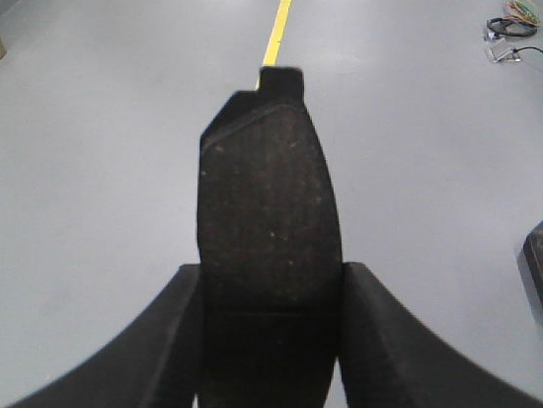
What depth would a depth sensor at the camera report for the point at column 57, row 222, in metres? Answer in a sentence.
The image puts the point at column 57, row 222 at a depth of 1.56 m.
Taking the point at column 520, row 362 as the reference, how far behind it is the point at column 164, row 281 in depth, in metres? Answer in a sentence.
The distance from the camera to the point at column 164, row 281 minus the distance to the point at column 520, row 362 comes out to 0.23 m.
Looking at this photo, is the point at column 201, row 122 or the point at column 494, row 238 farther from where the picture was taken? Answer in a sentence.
When the point at column 201, row 122 and the point at column 494, row 238 are compared by camera distance, the farther is the point at column 201, row 122.
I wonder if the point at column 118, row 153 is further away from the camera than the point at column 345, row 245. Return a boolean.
true
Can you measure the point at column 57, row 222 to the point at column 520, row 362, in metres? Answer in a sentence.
The real-world distance between the point at column 57, row 222 and the point at column 520, row 362 is approximately 1.35 m.
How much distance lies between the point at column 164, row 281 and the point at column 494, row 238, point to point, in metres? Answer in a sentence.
The distance of the point at column 164, row 281 from the point at column 494, row 238 is about 0.92 m.
